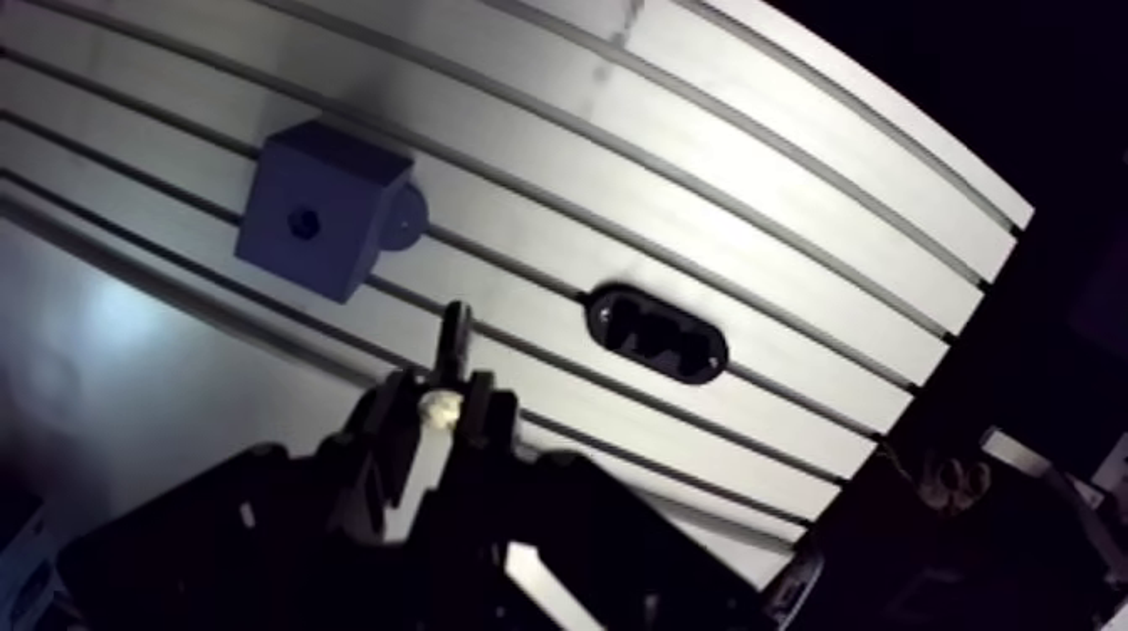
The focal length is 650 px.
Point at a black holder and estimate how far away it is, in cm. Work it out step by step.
Pixel: (658, 333)
Opposite edges: (582, 299), (726, 368)
Apparent size = √((726 - 582)² + (368 - 299)²) = 160 px
Actual size ≈ 10.7 cm
Distance from the camera = focal length · actual size / apparent size = 650 · 10.7 / 160 = 43.5 cm
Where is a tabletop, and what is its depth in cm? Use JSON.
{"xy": [808, 219], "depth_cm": 39.8}
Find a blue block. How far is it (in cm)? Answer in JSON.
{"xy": [319, 210], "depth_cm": 33.4}
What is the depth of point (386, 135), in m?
0.382
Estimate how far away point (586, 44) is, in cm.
35.4
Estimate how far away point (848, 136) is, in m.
0.369
